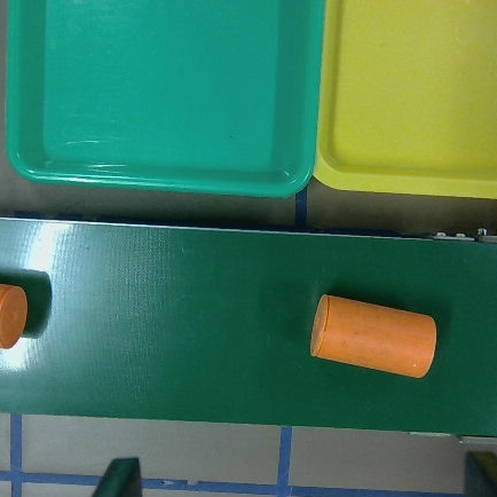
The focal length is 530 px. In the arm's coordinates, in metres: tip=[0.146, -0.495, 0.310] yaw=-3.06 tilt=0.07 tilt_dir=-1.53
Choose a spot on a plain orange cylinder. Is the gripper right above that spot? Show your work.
Plain orange cylinder: pixel (355, 332)
Where the gripper would land: (276, 336)
Error right in the image ≈ 0.057 m
Error up in the image ≈ 0.005 m
Image right, in the arm's axes = (cos(yaw), sin(yaw)) = (cos(-3.06), sin(-3.06)) = (-0.997, -0.082)
Image up, in the arm's axes = (-sin(yaw), cos(yaw)) = (0.082, -0.997)
Move = error right * image right + error up * image up = 0.057 * (-0.997, -0.082) + 0.005 * (0.082, -0.997) = (-0.056, -0.010) m
Target = tip + move = (0.146, -0.495) + (-0.056, -0.010) = (0.090, -0.505) m
Distance to move = sqrt((-0.056)^2 + (-0.010)^2) = 0.057 m
Lined up (within 0.02 m)? 0.057 >= 0.02, so no
